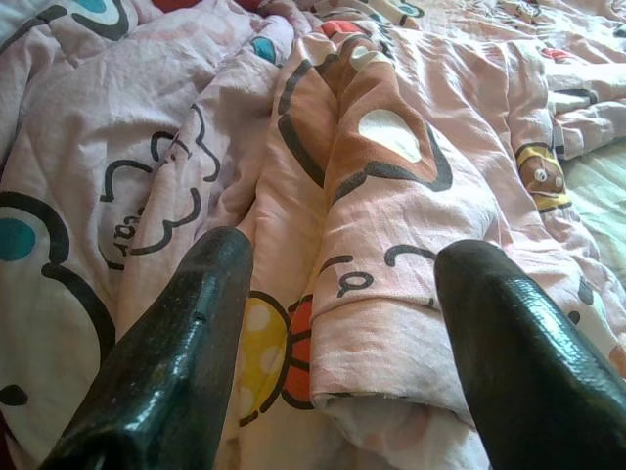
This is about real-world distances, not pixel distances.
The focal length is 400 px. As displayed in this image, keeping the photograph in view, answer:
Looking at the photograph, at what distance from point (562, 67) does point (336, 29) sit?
0.322 metres

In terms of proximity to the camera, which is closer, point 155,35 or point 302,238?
point 302,238

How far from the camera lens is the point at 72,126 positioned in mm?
248

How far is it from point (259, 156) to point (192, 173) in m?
0.049

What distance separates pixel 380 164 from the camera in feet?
0.700

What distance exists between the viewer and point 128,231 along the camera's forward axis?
0.255 metres

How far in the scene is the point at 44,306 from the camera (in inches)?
9.67

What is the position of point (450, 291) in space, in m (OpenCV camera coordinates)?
(0.033, 0.014, 0.095)

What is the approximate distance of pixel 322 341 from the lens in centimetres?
15.6

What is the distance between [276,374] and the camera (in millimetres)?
209

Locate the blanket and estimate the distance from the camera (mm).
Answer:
(391, 195), 202 mm

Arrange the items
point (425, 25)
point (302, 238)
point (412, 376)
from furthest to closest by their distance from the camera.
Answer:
point (425, 25), point (302, 238), point (412, 376)

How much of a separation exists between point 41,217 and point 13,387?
0.124m

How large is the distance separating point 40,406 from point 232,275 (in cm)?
27.6

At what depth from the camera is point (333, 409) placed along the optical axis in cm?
14.9

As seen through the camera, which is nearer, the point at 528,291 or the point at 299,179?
the point at 528,291

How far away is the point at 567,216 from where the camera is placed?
1.099 ft

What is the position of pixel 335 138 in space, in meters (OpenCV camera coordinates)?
(0.012, -0.058, 0.241)
